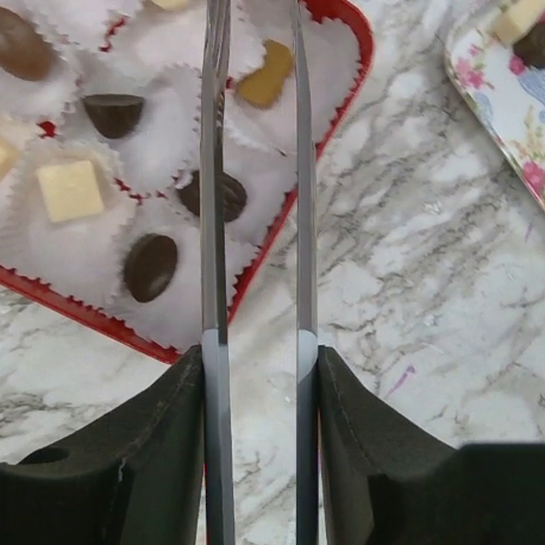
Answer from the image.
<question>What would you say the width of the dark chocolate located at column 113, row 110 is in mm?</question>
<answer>About 25 millimeters</answer>
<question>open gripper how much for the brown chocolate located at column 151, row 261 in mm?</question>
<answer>About 25 millimeters</answer>
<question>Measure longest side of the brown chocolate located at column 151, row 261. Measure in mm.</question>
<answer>About 35 millimeters</answer>
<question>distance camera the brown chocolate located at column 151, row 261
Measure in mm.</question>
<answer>About 265 millimeters</answer>
